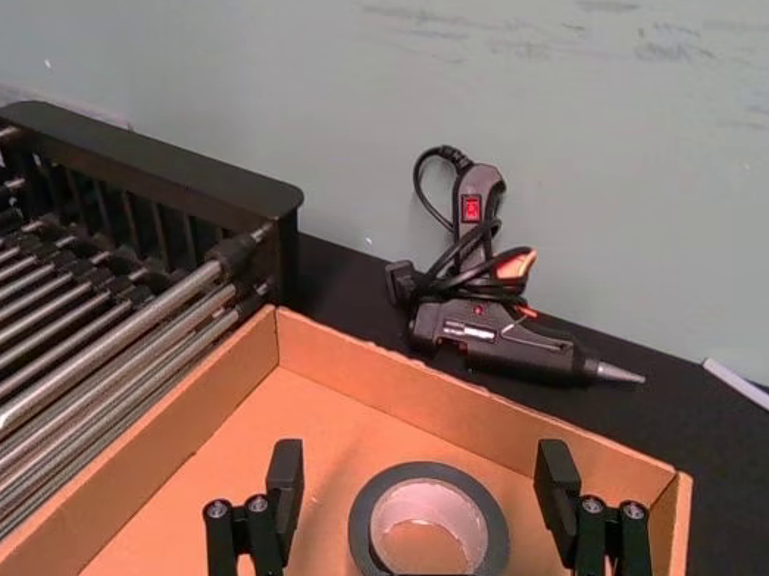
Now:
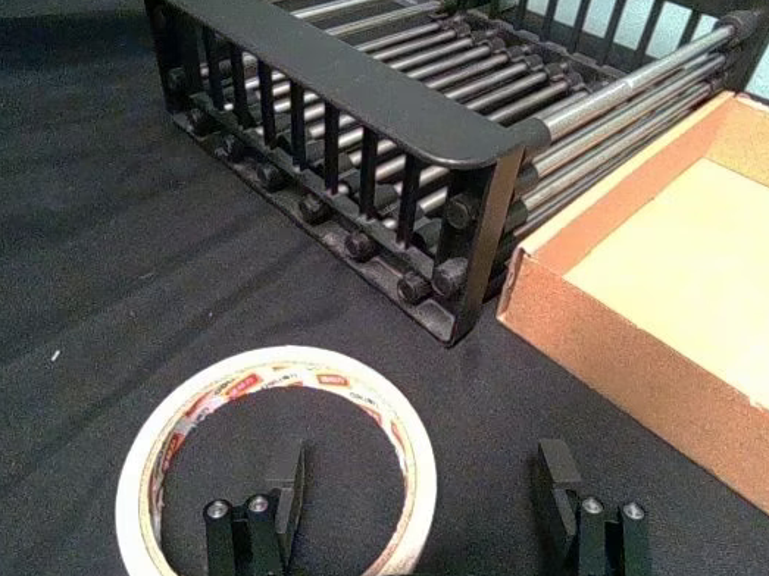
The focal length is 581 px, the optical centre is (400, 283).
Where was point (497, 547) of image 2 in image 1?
out of view
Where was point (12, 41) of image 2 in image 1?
out of view
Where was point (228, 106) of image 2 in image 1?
out of view
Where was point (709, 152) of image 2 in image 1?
[281, 359]
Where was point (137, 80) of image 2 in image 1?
out of view
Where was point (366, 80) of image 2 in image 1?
out of view
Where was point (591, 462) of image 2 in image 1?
out of view
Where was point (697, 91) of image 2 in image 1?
[213, 326]
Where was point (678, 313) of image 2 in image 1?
out of view
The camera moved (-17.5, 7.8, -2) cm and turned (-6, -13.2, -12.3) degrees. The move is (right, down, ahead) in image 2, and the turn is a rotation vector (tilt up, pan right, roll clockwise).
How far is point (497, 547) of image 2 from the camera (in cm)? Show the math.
Same point in image 1: out of view, so can't triangulate
Depth by eye ~ 16.9 cm
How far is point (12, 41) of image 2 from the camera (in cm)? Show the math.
Same point in image 1: out of view, so can't triangulate
Depth by eye ~ 38.1 cm
